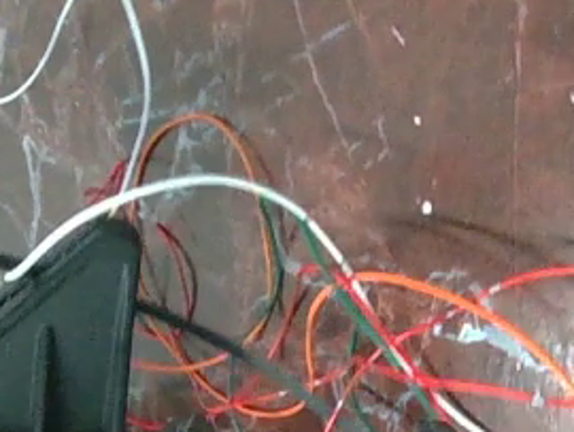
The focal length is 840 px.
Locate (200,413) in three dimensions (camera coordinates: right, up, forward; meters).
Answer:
(-0.037, -0.085, 0.355)

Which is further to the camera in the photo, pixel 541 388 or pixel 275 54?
pixel 275 54

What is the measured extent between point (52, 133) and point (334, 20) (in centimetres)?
19.3

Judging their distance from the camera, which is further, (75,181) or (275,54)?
(75,181)

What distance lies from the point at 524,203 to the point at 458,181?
0.02 m

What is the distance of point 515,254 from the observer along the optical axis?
0.727 feet

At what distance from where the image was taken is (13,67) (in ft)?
1.37

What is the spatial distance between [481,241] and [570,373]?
1.69 inches

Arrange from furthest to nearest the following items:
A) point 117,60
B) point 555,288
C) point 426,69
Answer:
1. point 117,60
2. point 426,69
3. point 555,288

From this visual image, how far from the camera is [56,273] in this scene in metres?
0.23

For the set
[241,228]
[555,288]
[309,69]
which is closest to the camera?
[555,288]

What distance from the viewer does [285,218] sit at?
0.29 m

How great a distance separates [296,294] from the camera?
0.29 m

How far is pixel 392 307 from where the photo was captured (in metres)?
0.26

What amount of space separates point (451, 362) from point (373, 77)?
8.7cm

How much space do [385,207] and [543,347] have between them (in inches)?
2.51

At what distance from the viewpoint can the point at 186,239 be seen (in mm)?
337

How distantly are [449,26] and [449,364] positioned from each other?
96mm

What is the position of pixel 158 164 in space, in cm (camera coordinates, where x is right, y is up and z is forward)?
(-5.1, 2.0, 34.1)

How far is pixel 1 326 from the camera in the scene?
227mm

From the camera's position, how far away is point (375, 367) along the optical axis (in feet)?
0.88

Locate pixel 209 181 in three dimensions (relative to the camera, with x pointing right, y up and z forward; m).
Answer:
(-0.029, 0.012, 0.318)

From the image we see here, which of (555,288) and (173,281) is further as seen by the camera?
(173,281)
